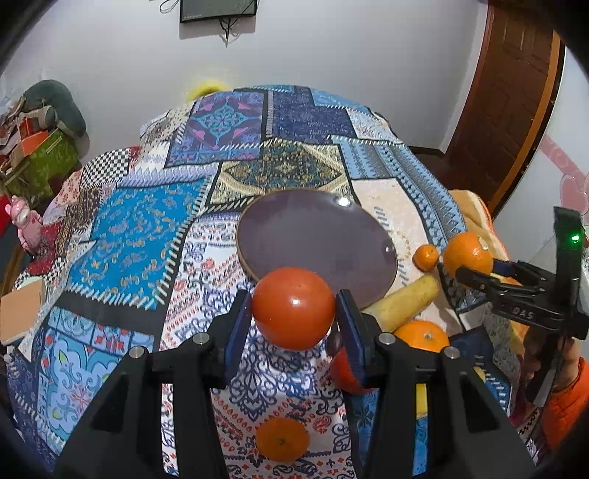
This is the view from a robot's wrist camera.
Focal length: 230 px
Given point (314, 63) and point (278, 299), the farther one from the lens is point (314, 63).
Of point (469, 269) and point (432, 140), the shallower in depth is point (469, 269).
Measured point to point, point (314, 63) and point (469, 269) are 55 in apart.
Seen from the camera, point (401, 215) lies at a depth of 13 in.
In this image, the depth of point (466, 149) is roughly 61 in.
